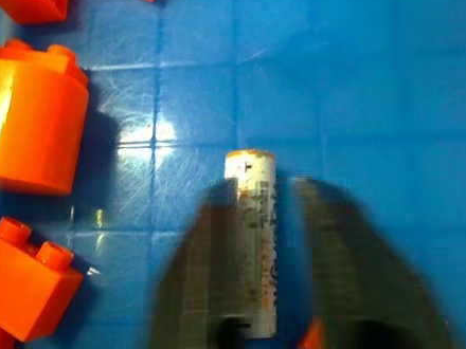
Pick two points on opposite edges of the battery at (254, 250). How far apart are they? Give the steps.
Physical span: about 4.6 cm
Endpoints: (249, 149), (260, 339)
Span in the image = sqrt((260 - 249)^2 + (339 - 149)^2) = 190 px
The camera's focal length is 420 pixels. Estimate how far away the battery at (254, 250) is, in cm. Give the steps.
Distance from the camera = focal length * physical span / span in the image = 420 * 4.6 / 190 = 10.2 cm
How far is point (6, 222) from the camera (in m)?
0.116
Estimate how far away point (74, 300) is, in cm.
11.9
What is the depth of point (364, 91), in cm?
12.7
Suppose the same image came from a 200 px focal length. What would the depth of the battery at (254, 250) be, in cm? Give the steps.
Distance from the camera = focal length * physical span / span in the image = 200 * 4.6 / 190 = 4.8 cm
